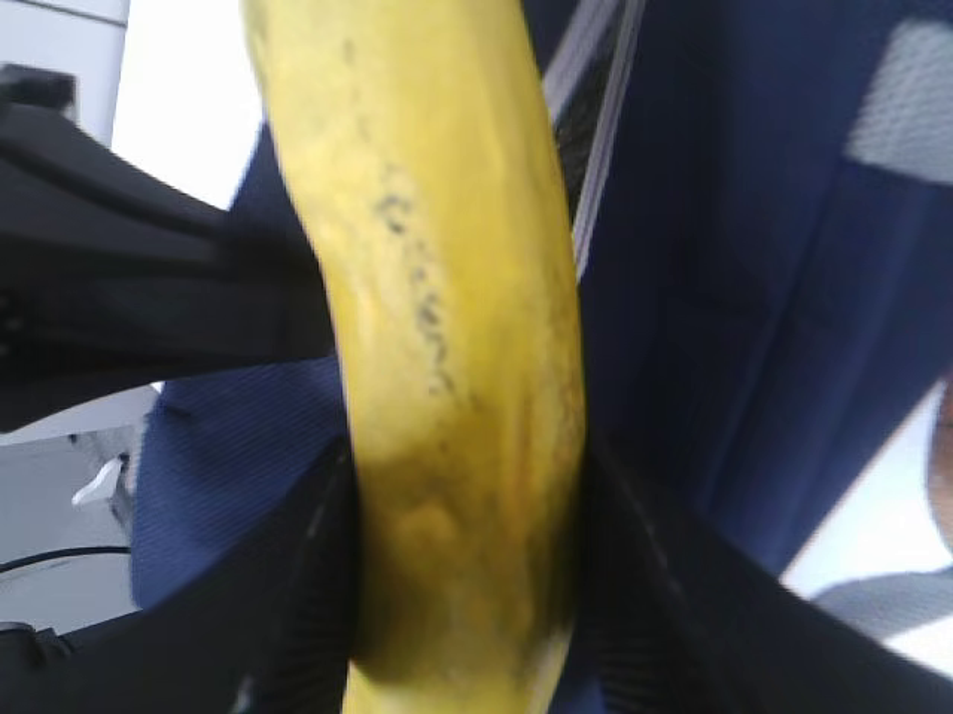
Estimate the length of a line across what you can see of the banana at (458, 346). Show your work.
Real size ≈ 3.2 cm
Edge pixels: (343, 363), (577, 329)
Size in the image = √((577 - 343)² + (363 - 329)²) = 236 px
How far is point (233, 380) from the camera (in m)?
0.175
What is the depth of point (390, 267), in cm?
9.0
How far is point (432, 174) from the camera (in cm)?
8.6
